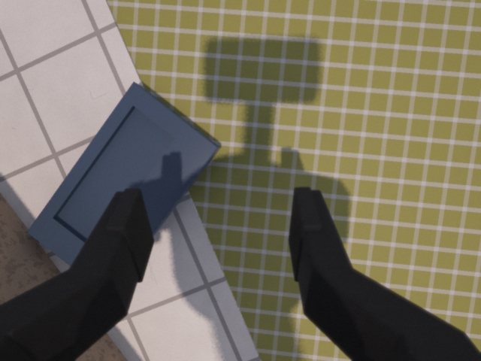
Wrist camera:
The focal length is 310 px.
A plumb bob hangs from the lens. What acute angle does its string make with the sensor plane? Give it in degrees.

85

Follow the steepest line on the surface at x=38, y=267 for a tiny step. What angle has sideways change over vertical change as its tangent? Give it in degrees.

0

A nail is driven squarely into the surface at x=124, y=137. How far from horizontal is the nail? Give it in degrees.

90

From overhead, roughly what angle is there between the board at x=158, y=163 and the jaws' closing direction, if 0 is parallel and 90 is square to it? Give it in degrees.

52

